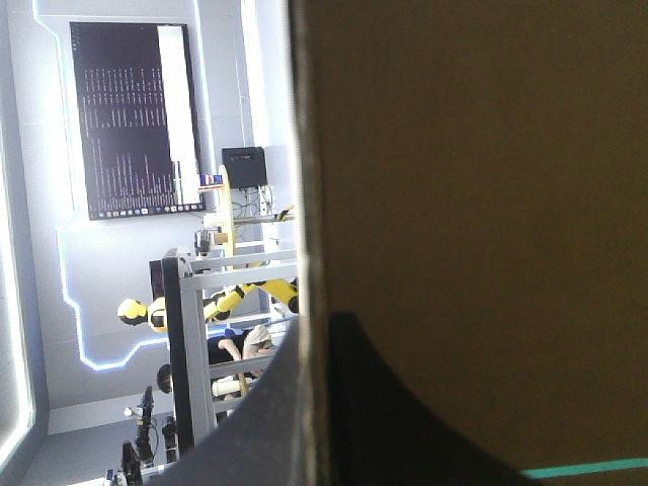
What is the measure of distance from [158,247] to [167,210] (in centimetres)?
34.2

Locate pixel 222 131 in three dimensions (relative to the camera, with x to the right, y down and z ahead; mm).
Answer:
(-886, -791, 4547)

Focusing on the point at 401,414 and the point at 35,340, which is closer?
the point at 401,414

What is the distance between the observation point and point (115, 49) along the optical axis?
4251 mm

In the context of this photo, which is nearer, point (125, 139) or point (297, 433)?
point (297, 433)

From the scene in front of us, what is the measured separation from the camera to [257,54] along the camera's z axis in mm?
4305

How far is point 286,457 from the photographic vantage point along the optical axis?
64mm

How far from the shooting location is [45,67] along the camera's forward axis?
412.1 centimetres

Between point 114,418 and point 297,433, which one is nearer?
point 297,433

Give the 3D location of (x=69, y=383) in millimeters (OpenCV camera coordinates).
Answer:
(-2167, 1431, 4377)

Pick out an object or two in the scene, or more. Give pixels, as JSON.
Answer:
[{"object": "board", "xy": [466, 203]}]

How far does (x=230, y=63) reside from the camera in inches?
177.61

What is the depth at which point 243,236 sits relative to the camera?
172.12 inches

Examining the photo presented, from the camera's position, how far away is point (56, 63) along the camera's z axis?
4135 mm

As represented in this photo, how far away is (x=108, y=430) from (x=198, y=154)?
250.9 cm

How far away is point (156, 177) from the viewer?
173.15 inches

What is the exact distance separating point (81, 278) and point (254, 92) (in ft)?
7.218

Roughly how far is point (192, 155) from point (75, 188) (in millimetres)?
999
